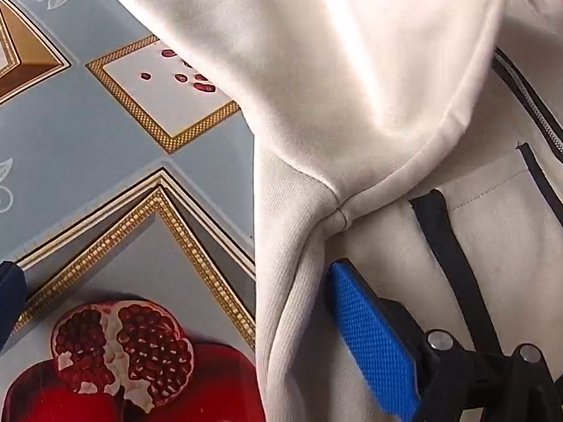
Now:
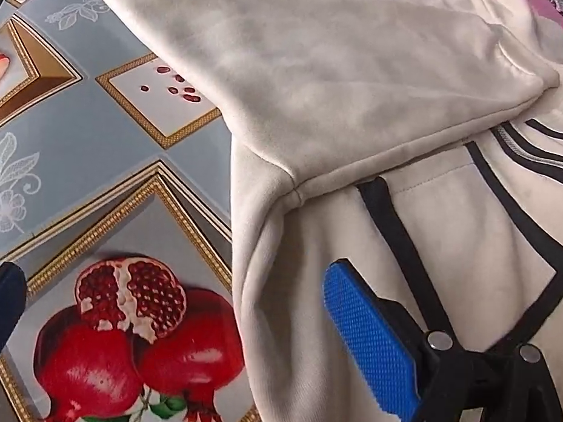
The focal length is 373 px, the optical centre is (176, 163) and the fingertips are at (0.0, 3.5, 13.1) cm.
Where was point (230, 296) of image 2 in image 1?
[251, 352]
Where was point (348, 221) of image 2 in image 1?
[400, 245]
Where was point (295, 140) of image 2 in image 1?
[333, 144]
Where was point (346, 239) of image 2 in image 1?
[398, 267]
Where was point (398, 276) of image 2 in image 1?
[454, 308]
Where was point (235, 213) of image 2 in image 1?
[261, 239]
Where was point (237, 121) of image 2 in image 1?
[260, 119]
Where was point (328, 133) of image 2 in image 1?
[371, 133]
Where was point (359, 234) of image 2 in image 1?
[412, 261]
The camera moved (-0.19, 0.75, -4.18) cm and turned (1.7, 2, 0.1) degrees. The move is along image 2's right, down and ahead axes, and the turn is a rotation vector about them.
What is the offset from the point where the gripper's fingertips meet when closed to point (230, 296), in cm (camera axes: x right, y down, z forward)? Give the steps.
In image 1: (251, 352)
Lens distortion: too large to triangulate
Depth by eye ≈ 14.5 cm
Right of the camera ≈ 2.2 cm
Down from the camera ≈ 5.5 cm
From the fingertips = (right, down, depth) - fingertips = (2.2, 5.5, 14.5) - (0.0, 3.5, 13.1) = (2.2, 2.0, 1.4) cm
Between the fingers? no
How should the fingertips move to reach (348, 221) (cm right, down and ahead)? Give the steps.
In image 1: (400, 245)
Lens distortion: too large to triangulate
Depth by eye ≈ 15.8 cm
Right of the camera ≈ 7.9 cm
Down from the camera ≈ 2.7 cm
From the fingertips = (right, down, depth) - fingertips = (7.9, 2.7, 15.8) - (0.0, 3.5, 13.1) = (7.9, -0.8, 2.7) cm
Between the fingers? no
